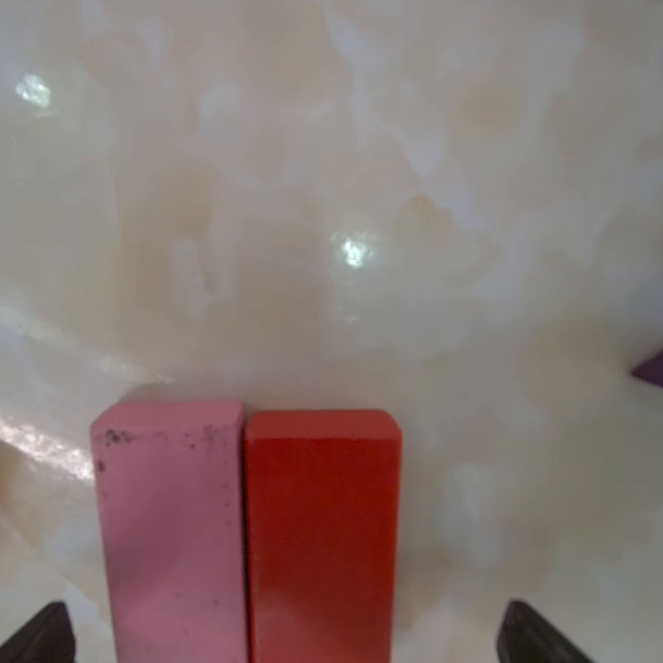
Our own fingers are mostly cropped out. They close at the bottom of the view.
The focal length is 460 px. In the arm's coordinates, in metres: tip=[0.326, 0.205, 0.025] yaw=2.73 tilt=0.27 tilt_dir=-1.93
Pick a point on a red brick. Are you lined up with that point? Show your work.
Red brick: pixel (324, 555)
Where the gripper would land: (288, 635)
Error right in the image ≈ 0.006 m
Error up in the image ≈ 0.018 m
Image right, in the arm's axes = (cos(yaw), sin(yaw)) = (cos(2.73), sin(2.73)) = (-0.916, 0.400)
Image up, in the arm's axes = (-sin(yaw), cos(yaw)) = (-0.400, -0.916)
Move = error right × image right + error up × image up = 0.006 × (-0.916, 0.400) + 0.018 × (-0.400, -0.916) = (-0.013, -0.014) m
Target = tip + move = (0.326, 0.205) + (-0.013, -0.014) = (0.313, 0.191) m
Length of the move = √((-0.013)² + (-0.014)²) = 0.019 m
Lined up (within 0.02 m)? 0.019 < 0.02, so yes
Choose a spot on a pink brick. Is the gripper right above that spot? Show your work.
Pink brick: pixel (170, 548)
Where the gripper would land: (288, 635)
Error right in the image ≈ -0.025 m
Error up in the image ≈ 0.019 m
Image right, in the arm's axes = (cos(yaw), sin(yaw)) = (cos(2.73), sin(2.73)) = (-0.916, 0.400)
Image up, in the arm's axes = (-sin(yaw), cos(yaw)) = (-0.400, -0.916)
Move = error right × image right + error up × image up = -0.025 × (-0.916, 0.400) + 0.019 × (-0.400, -0.916) = (0.015, -0.027) m
Target = tip + move = (0.326, 0.205) + (0.015, -0.027) = (0.341, 0.178) m
Length of the move = √(0.015² + (-0.027)²) = 0.031 m
Lined up (within 0.02 m)? 0.031 ≥ 0.02, so no
